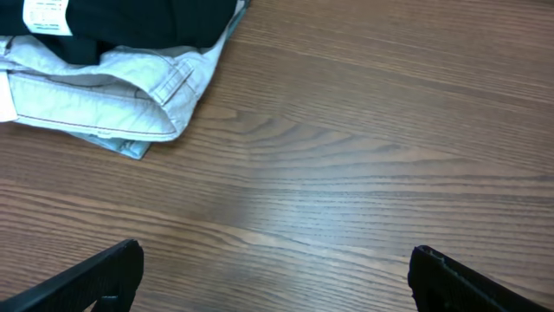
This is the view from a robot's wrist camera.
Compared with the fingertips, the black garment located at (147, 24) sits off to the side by ten centimetres left.
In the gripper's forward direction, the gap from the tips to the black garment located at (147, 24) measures seventeen centimetres.
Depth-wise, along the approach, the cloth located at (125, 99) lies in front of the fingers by seventeen centimetres.
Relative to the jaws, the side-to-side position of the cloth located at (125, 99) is thirteen centimetres left.
